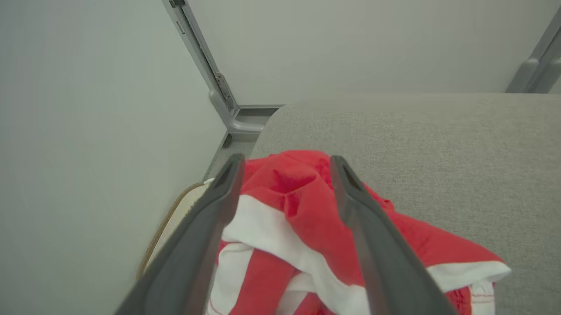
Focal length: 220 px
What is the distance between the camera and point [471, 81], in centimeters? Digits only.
61.5
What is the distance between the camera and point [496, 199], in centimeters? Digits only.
21.2
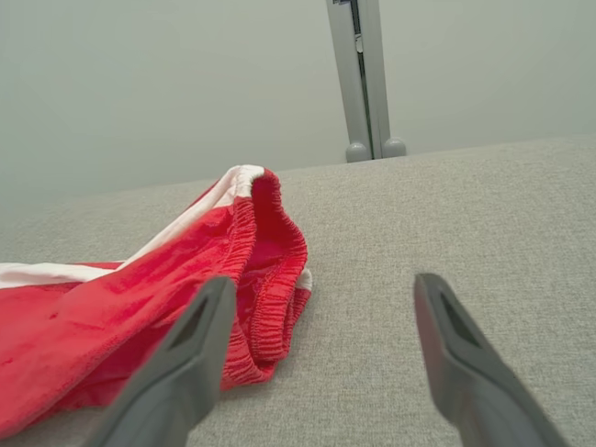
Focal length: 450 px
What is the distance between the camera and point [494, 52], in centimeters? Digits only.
71.1
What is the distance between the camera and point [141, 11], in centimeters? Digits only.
77.0
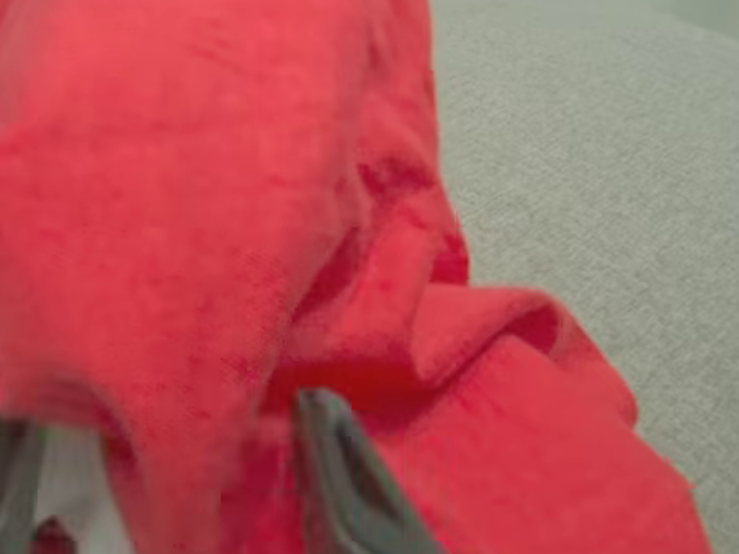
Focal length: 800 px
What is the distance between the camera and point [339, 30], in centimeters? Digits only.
11.8
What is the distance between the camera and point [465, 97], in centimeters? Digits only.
43.0
